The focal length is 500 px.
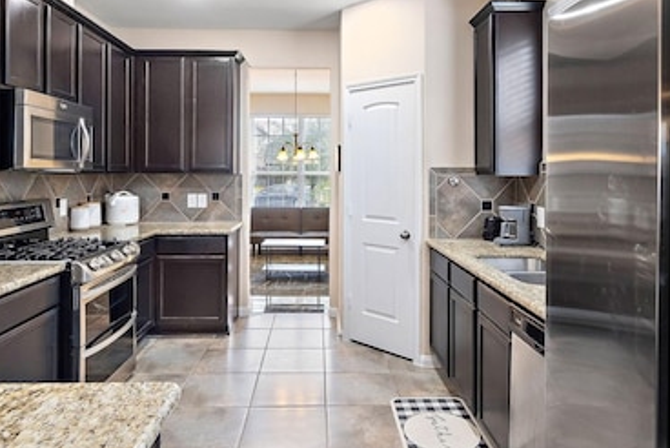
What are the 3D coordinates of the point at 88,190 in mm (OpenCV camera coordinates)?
(-2161, -312, 4383)

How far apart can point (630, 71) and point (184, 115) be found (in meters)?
3.90

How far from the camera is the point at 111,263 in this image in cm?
294

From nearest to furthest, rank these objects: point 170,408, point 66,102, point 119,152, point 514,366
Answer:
1. point 170,408
2. point 514,366
3. point 66,102
4. point 119,152

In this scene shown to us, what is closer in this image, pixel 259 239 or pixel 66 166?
pixel 66 166

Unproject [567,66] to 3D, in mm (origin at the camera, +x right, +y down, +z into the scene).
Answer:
(660, -452, 1395)

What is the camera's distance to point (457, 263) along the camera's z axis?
2.89m

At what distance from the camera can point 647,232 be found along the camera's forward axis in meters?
1.10

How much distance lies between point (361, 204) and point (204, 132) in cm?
157

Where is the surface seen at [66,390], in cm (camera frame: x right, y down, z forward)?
(-54, 33, 104)

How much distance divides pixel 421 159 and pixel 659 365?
2.64m

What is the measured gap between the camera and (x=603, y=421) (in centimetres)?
133

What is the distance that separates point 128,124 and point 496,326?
11.3ft

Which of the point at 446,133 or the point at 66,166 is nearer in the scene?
the point at 66,166

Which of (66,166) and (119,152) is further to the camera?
(119,152)

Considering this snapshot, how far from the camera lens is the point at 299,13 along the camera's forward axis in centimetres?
425

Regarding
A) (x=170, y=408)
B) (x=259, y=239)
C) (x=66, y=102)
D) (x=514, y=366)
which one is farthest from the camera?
(x=259, y=239)

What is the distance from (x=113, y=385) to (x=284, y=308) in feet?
14.0

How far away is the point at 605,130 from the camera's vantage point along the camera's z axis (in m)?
1.21

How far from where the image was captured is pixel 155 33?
4751 millimetres

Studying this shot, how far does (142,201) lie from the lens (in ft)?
15.7

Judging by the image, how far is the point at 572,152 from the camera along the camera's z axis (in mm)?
1375

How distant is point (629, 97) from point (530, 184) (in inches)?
94.1
